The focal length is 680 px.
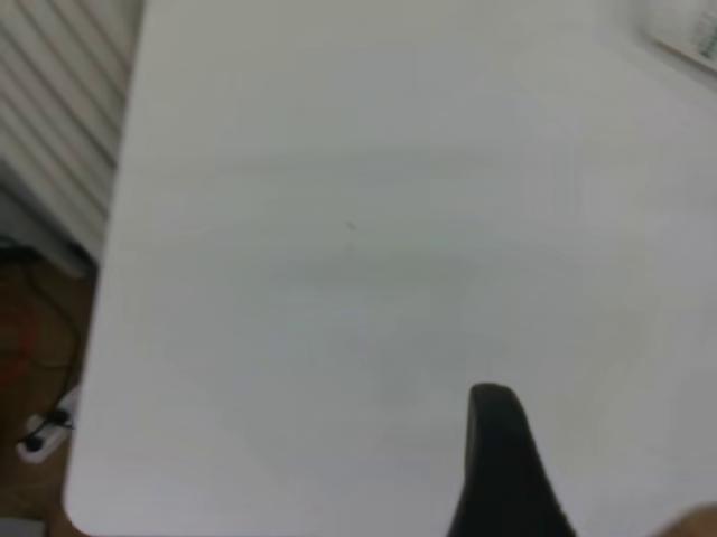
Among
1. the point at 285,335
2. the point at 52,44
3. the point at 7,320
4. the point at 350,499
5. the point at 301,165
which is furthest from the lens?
the point at 7,320

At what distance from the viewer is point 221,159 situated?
617 mm

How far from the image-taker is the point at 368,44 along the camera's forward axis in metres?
0.645

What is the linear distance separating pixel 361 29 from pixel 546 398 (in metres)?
0.383

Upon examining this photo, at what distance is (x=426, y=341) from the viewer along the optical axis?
20.77 inches

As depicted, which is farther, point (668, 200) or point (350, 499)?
point (668, 200)

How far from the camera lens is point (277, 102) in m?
0.633

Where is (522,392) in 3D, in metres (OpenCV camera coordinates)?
(0.114, 0.085, 0.503)

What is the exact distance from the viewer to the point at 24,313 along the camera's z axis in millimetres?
1642

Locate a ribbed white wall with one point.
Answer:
[56, 112]

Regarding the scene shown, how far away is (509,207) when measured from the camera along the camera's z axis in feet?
1.843

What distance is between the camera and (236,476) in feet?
1.666

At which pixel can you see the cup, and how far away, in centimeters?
[686,34], 57.4 centimeters

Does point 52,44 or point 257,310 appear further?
point 52,44

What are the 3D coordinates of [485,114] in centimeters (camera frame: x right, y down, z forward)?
(10.4, -14.1, 59.9)

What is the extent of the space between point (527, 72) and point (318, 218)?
0.227m

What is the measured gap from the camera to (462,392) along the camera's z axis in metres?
0.509

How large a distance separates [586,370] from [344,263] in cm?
20.4

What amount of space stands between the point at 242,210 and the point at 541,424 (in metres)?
0.301
